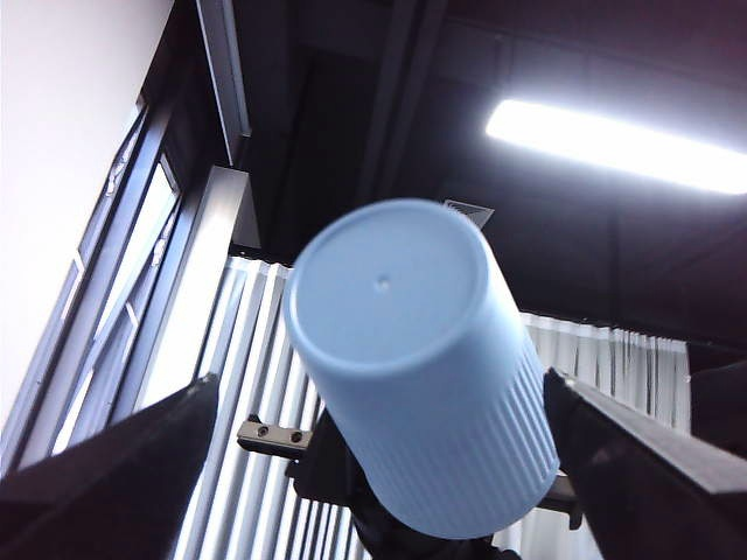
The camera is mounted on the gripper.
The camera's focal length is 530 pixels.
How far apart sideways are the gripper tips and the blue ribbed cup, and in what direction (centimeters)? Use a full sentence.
To line the gripper up with the blue ribbed cup, it needs to move 0.7 centimeters right.
